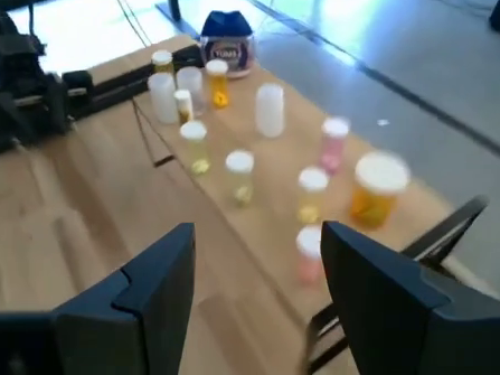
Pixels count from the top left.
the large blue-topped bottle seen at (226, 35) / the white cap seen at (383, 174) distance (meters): 0.285
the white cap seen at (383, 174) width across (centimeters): 4.6
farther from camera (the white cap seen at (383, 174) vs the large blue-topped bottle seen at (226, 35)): large blue-topped bottle
